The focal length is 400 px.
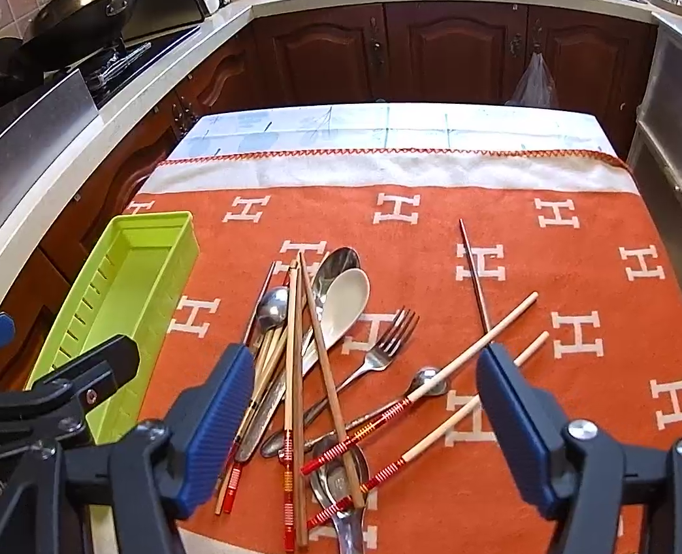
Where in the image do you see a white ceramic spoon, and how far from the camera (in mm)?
[347,294], 335 mm

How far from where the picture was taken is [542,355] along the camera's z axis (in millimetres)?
289

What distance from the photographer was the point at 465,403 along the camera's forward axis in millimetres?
278

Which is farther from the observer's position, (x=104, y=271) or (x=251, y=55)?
(x=251, y=55)

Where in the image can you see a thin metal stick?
[474,281]

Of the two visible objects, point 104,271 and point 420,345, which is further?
point 104,271

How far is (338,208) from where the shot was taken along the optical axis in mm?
429

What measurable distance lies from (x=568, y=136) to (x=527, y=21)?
0.543m

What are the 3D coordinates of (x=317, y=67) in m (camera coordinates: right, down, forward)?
(-0.070, -0.567, 0.981)

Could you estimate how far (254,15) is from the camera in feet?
2.853

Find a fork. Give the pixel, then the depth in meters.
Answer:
[387,347], 0.317 meters

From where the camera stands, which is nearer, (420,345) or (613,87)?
(420,345)

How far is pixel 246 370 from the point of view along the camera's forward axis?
0.376 ft

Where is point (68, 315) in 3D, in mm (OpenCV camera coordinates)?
(-281, 45, 343)

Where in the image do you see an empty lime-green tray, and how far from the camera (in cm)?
(134, 265), 42.2 cm

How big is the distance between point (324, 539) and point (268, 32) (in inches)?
42.96

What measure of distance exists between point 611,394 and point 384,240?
25.4 centimetres

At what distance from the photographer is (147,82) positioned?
22.56 inches

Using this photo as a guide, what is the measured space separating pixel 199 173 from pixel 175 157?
3.87 inches

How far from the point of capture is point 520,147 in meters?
0.464

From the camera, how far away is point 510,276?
341 millimetres
